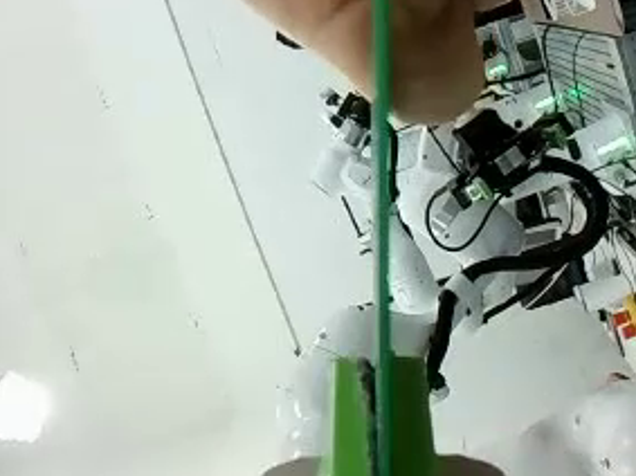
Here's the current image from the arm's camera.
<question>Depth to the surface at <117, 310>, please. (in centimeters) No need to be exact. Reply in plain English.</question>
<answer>The surface at <117, 310> sits 529 cm from the camera.</answer>
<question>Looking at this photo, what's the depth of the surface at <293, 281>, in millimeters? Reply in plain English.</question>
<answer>The estimated depth of the surface at <293, 281> from the camera is 5313 mm.</answer>
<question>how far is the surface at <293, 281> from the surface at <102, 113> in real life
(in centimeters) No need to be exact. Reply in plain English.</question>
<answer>Going straight from the surface at <102, 113> to the surface at <293, 281> covers 165 cm.</answer>
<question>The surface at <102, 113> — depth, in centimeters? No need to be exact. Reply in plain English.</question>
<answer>The surface at <102, 113> has a depth from the camera of 492 cm.</answer>
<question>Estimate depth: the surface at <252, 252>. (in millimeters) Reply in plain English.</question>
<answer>The camera sees the surface at <252, 252> at a depth of 5231 mm.</answer>
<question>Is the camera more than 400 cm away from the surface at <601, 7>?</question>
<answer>No</answer>
